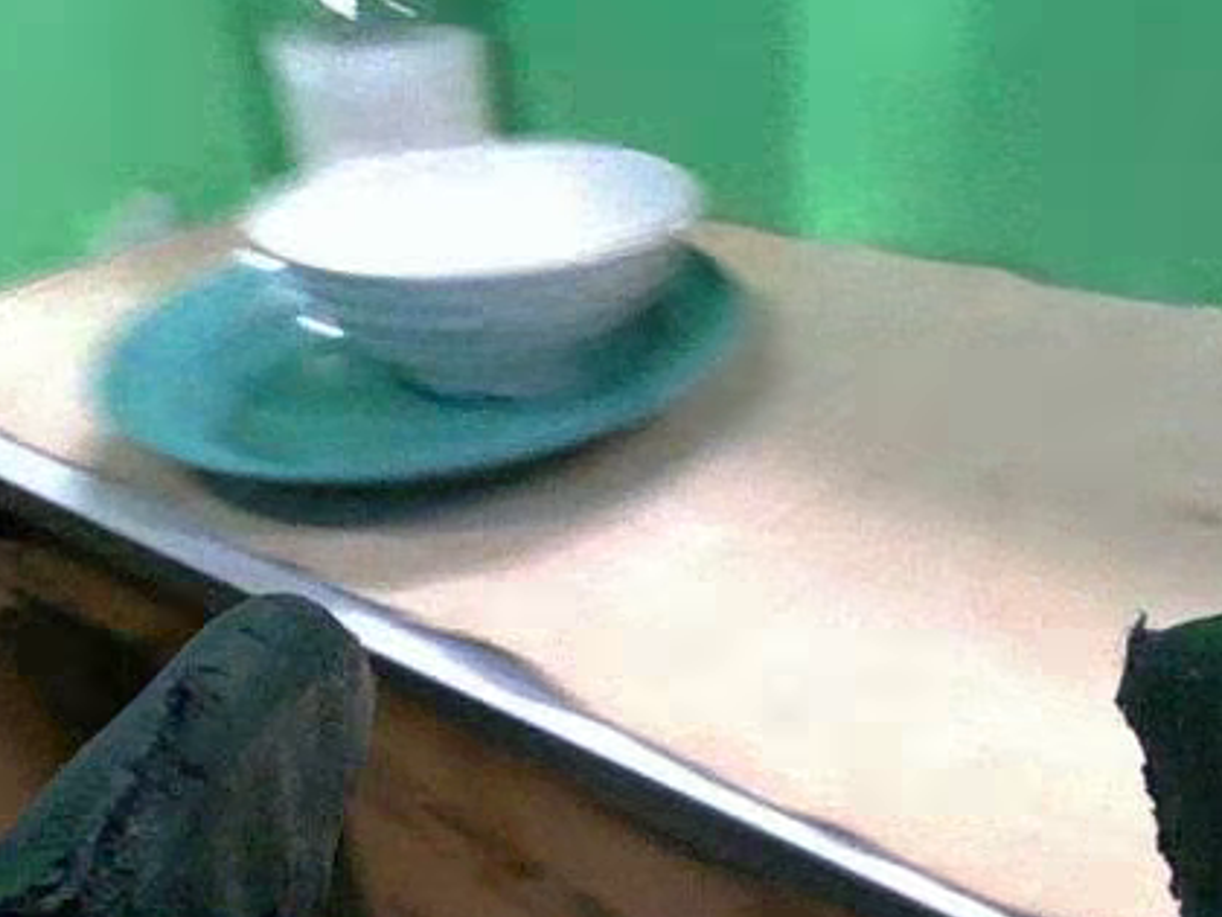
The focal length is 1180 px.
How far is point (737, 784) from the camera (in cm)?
25.3
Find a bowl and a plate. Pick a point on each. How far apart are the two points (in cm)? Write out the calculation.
Bowl: at (525, 275), depth ≈ 35.3 cm
Plate: at (225, 379), depth ≈ 41.1 cm
Gap across the image ≈ 11.5 cm
Depth gap = 41.1 − 35.3 = 5.8 cm
Total distance = √(gap across the image² + depth gap²) = √(11.5² + 5.8²) = 12.9 cm
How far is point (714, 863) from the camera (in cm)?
24.9
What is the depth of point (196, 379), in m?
0.405
